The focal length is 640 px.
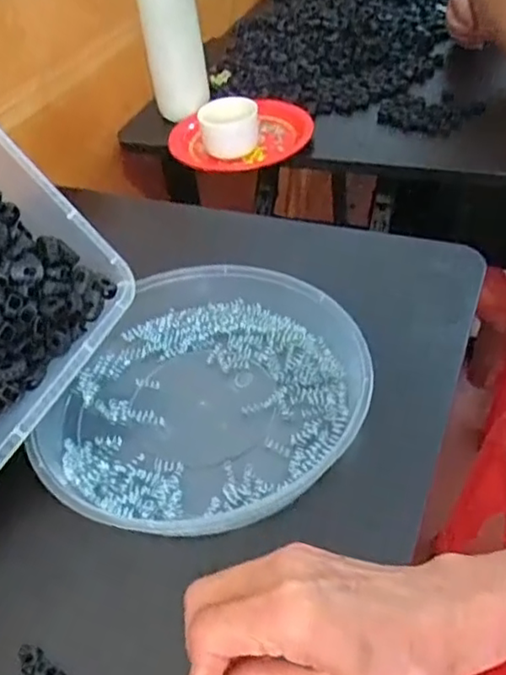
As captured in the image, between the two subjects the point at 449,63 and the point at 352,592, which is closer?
the point at 352,592

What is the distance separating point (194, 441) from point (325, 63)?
615 millimetres

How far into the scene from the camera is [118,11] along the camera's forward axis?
2.474 feet

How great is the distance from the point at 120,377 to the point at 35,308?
9.2 cm

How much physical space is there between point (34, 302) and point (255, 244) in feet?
0.888

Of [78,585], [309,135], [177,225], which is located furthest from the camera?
[309,135]

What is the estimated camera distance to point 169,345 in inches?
19.99

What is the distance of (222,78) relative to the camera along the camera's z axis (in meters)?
0.850

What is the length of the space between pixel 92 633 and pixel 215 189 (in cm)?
63.3

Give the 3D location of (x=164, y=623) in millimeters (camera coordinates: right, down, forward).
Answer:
(-49, 160, 362)

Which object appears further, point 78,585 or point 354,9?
point 354,9

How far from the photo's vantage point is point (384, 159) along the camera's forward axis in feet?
2.309

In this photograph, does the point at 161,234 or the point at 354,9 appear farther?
the point at 354,9

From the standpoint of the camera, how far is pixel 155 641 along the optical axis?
1.168 ft

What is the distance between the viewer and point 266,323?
20.24 inches

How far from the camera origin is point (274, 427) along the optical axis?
44.4 cm

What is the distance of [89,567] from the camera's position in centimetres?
39.0

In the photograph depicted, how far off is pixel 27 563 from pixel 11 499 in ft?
0.166

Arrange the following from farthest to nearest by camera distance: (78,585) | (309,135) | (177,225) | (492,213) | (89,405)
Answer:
(492,213) > (309,135) > (177,225) > (89,405) > (78,585)

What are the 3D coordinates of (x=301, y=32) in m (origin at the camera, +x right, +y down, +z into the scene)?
(0.068, -0.427, 0.884)

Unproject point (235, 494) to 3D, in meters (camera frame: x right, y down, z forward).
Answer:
(-0.011, 0.098, 0.403)

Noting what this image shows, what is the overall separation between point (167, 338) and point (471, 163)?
380 mm

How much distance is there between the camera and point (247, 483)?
40.9 cm
